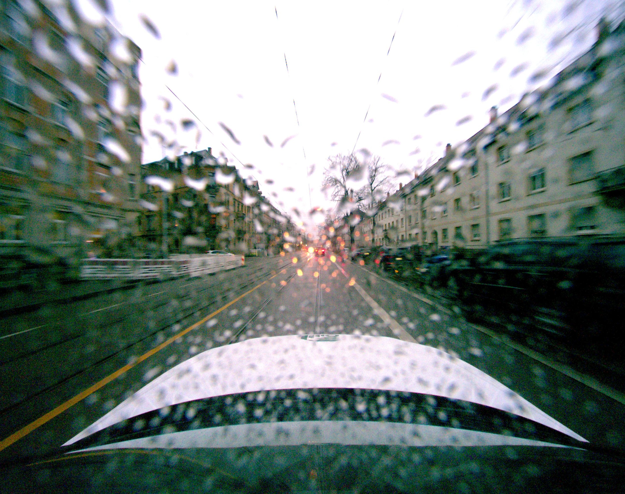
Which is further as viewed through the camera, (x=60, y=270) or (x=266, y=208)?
(x=266, y=208)

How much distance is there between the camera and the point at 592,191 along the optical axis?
11944 millimetres

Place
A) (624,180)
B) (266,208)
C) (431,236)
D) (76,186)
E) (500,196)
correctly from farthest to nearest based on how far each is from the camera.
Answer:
(266,208) → (431,236) → (500,196) → (76,186) → (624,180)

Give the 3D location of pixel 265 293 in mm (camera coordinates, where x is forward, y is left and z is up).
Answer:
(8077, 1782, -1639)

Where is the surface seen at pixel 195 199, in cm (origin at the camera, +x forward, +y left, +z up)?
(2570, 1329, 500)

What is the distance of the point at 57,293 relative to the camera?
10.1 meters

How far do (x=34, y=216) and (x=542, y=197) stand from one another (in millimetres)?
32140

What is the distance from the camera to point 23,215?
1365cm

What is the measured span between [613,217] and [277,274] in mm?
17691

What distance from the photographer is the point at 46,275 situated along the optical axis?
9835mm

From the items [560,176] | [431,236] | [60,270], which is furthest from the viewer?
[431,236]

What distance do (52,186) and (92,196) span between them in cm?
258

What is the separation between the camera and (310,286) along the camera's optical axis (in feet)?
30.8

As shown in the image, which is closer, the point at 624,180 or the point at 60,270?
the point at 60,270

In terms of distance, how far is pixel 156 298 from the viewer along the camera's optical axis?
12.0 m

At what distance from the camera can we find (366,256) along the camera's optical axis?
22.6m

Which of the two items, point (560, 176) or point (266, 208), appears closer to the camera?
point (560, 176)

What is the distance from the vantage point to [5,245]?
12.7m

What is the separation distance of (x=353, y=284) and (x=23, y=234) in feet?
63.1

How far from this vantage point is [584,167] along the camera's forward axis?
43.4 ft

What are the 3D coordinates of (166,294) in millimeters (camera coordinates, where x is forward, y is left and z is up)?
(12608, 8139, -2615)

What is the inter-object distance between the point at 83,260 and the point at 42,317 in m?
2.55

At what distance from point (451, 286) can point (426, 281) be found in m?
2.26
